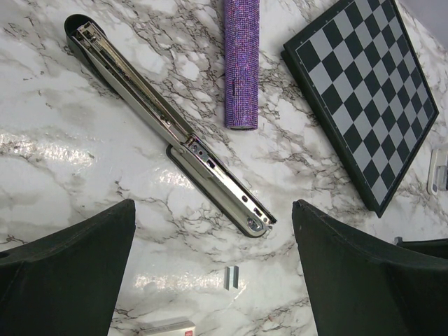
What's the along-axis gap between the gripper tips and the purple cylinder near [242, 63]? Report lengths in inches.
8.0 in.
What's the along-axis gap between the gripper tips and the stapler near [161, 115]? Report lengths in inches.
5.0 in.
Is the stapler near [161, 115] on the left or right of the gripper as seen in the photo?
Left.
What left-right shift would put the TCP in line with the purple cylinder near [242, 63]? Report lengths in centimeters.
Right by 2.4 cm.
